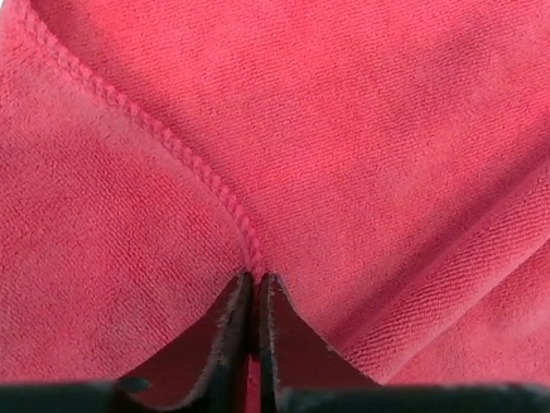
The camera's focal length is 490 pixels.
How far does the camera sit from point (111, 119)? Answer: 13.9 cm.
How far back from the lens is point (387, 382)? Answer: 15.2 cm.
How far off is point (486, 349) from whoever took this picture? Answer: 16.6 cm.
depth from camera for point (345, 23) Answer: 15.0 cm.
how far is point (472, 61) from point (111, 119) in real life Answer: 11.2 cm.
How long would a straight line from point (202, 61) to point (486, 349) be? Answer: 13.3 cm.
How far is point (202, 61) from where the picture was taken? Answer: 14.8 cm.
Find the real distance, not the image one, between point (345, 23) and point (126, 49). Answer: 6.6 cm.
